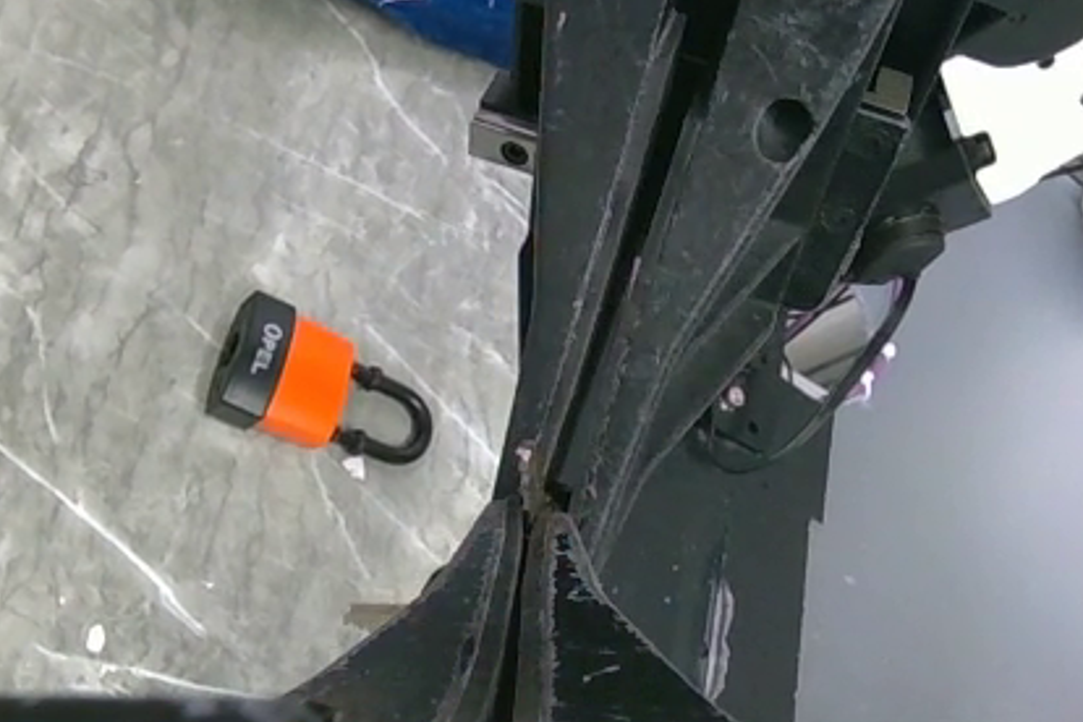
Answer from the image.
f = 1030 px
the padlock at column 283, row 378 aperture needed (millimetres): 41
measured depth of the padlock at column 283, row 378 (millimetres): 350
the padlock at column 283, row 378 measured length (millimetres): 84
